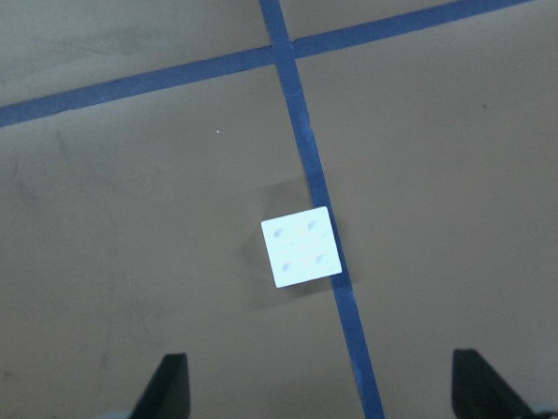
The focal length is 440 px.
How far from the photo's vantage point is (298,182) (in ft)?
0.72

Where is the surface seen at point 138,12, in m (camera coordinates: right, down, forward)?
(-0.071, -0.099, 0.220)

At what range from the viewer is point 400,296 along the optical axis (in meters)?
0.22

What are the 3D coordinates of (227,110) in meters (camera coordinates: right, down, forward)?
(-0.026, -0.050, 0.220)

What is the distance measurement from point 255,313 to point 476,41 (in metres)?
0.18

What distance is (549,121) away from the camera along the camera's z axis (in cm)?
22.4

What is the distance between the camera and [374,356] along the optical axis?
22.1 cm

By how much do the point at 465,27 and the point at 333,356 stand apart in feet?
0.60

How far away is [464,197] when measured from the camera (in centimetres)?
22.2

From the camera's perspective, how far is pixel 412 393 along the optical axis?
22.1 centimetres

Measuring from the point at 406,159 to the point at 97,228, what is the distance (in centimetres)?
16.0

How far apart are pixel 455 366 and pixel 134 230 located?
15.7cm

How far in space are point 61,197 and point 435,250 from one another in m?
0.19

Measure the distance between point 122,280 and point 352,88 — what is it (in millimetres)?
151

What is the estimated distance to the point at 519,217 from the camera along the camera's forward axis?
0.731 ft

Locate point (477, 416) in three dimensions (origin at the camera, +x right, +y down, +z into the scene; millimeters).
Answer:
(58, 60, 126)

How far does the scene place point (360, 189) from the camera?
0.22 m

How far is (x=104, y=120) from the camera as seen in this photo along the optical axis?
219 millimetres
